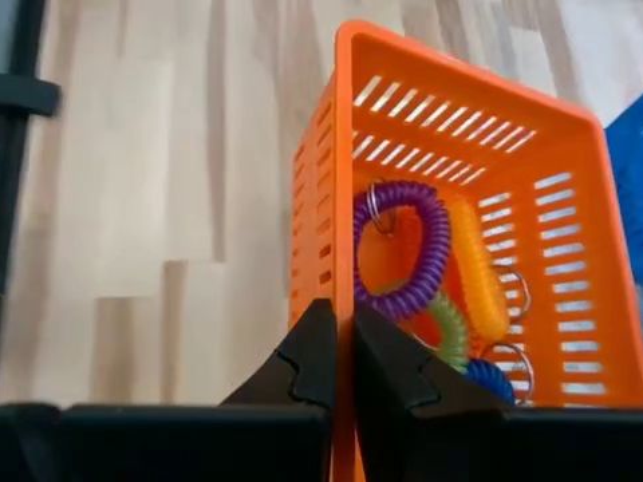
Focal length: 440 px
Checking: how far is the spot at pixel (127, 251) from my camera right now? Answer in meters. 0.303
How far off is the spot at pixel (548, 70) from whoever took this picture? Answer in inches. 19.2
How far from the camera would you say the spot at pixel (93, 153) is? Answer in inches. 12.4
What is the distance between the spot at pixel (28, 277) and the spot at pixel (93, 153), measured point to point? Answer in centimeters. 10.0
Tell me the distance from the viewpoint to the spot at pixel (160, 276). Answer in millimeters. 304
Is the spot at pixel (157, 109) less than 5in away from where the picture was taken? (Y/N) N
